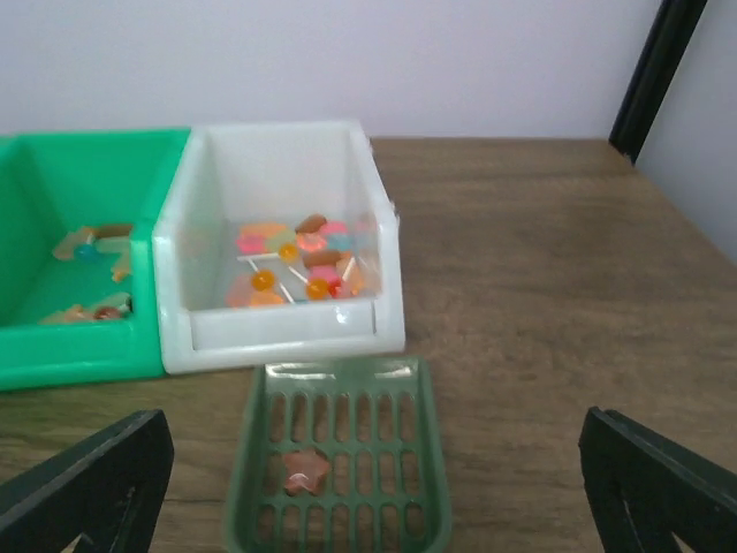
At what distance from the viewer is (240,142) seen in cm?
32.8

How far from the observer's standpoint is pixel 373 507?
0.20 metres

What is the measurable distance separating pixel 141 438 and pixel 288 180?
28.5 cm

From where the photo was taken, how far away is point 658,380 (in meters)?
0.25

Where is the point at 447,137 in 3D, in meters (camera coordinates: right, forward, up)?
(0.092, 0.510, 0.158)

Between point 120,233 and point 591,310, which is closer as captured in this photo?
point 591,310

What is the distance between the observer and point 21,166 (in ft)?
0.98

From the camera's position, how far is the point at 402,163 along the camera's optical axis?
0.46 metres

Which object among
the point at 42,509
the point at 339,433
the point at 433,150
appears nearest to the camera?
the point at 42,509

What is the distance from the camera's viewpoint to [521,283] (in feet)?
1.03

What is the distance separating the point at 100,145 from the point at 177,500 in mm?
246

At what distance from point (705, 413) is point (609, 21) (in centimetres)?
42.6

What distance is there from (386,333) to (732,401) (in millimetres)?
192

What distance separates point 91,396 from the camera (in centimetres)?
23.8

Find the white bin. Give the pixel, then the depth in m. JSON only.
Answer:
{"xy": [282, 334], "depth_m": 0.227}

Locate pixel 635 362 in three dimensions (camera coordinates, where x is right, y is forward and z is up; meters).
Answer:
(0.158, 0.261, -0.050)

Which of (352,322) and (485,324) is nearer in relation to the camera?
(352,322)

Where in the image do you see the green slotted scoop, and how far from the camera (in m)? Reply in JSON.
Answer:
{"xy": [337, 461], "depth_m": 0.212}

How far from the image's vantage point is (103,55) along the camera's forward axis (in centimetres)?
47.6
